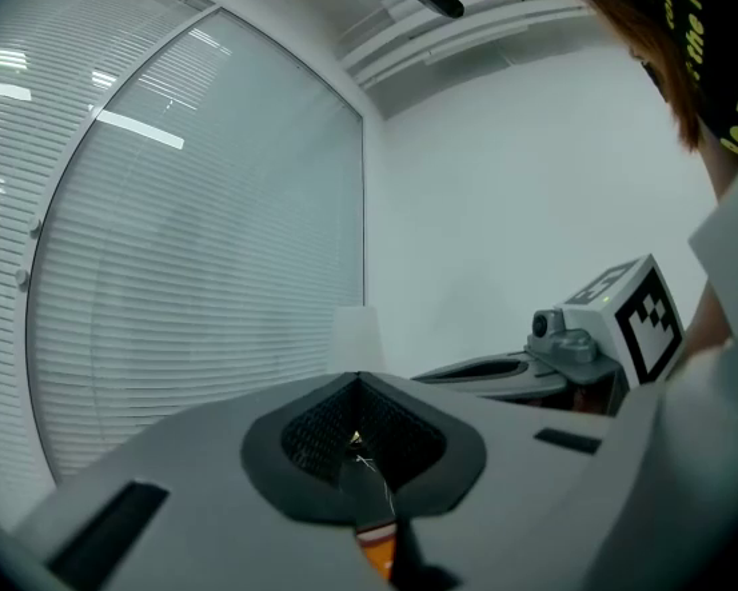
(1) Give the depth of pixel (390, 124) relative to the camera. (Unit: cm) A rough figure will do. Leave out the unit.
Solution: 134
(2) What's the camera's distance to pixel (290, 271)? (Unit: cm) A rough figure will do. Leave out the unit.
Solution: 65
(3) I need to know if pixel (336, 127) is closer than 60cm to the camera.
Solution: no
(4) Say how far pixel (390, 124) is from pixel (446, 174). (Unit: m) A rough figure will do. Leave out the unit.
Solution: 0.79
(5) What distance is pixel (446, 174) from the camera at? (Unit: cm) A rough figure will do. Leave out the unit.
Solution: 107
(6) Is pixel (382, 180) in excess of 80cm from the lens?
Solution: yes
